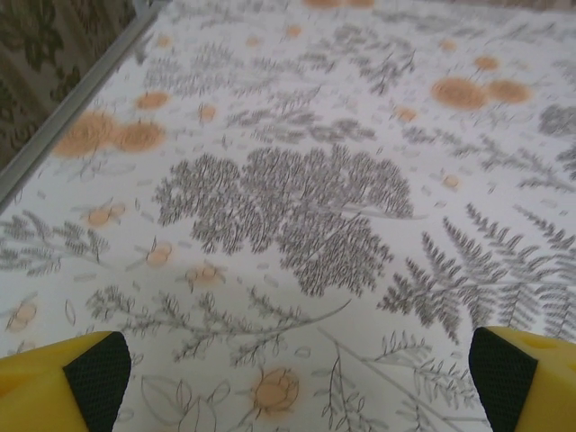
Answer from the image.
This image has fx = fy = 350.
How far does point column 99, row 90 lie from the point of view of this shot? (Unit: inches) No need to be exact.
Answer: Around 11 in.
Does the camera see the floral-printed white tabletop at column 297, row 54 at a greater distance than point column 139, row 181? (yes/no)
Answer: Yes.
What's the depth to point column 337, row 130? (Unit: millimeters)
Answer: Around 249 mm.
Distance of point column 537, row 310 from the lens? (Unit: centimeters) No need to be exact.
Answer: Around 18 cm.
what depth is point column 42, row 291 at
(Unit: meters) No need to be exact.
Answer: Around 0.18 m.
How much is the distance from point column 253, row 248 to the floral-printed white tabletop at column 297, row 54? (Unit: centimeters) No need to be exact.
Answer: Around 19 cm.
